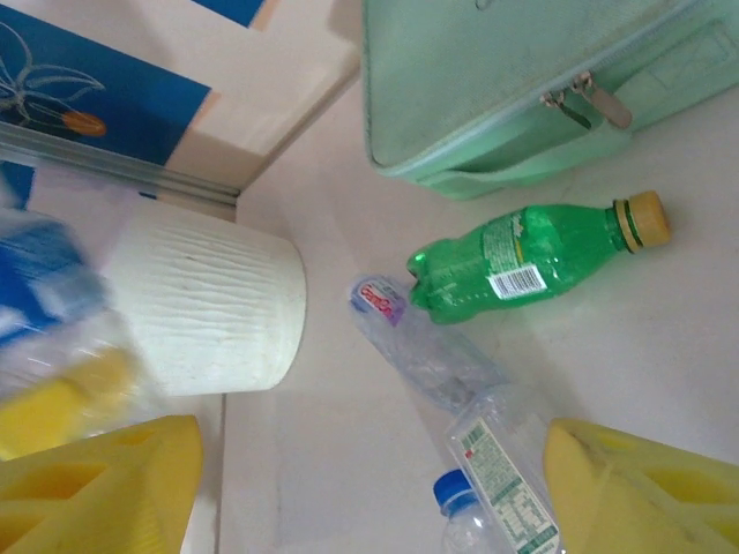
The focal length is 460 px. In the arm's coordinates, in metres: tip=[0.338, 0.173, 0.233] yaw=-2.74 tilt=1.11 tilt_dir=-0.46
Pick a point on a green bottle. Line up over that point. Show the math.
Green bottle: pixel (529, 254)
Where the gripper would land: (728, 421)
Gap right in the image ≈ -0.064 m
Gap up in the image ≈ 0.092 m
Image right, in the arm's axes = (cos(yaw), sin(yaw)) = (cos(-2.74), sin(-2.74)) = (-0.920, -0.391)
Image up, in the arm's axes = (-sin(yaw), cos(yaw)) = (0.391, -0.920)
Move = gap right * image right + gap up * image up = -0.064 * (-0.920, -0.391) + 0.092 * (0.391, -0.920) = (0.095, -0.060) m
Target = tip + move = (0.338, 0.173) + (0.095, -0.060) = (0.433, 0.113) m
Length of the move = sqrt(0.095^2 + (-0.060)^2) = 0.112 m
Lined up already (within 0.02 m)? 0.112 >= 0.02, so no
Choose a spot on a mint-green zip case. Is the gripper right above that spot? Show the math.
Mint-green zip case: pixel (491, 95)
Where the gripper would land: (728, 421)
Gap right in the image ≈ -0.056 m
Gap up in the image ≈ 0.180 m
Image right, in the arm's axes = (cos(yaw), sin(yaw)) = (cos(-2.74), sin(-2.74)) = (-0.920, -0.391)
Image up, in the arm's axes = (-sin(yaw), cos(yaw)) = (0.391, -0.920)
Move = gap right * image right + gap up * image up = -0.056 * (-0.920, -0.391) + 0.180 * (0.391, -0.920) = (0.122, -0.144) m
Target = tip + move = (0.338, 0.173) + (0.122, -0.144) = (0.460, 0.029) m
Length of the move = sqrt(0.122^2 + (-0.144)^2) = 0.189 m
Lined up (within 0.02 m)? 0.189 >= 0.02, so no
